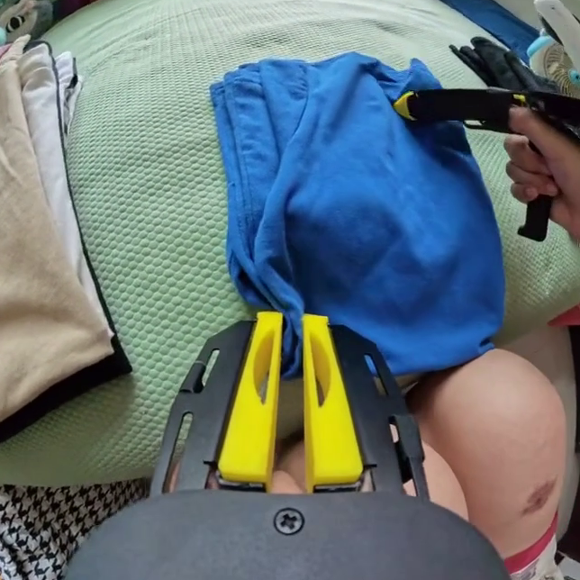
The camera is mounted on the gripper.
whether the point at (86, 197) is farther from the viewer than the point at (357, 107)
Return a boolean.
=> false
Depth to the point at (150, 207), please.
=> About 18.9 cm.
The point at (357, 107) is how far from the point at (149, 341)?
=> That's roughly 28.1 cm.
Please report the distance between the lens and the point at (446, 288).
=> It's 19.1 cm away.
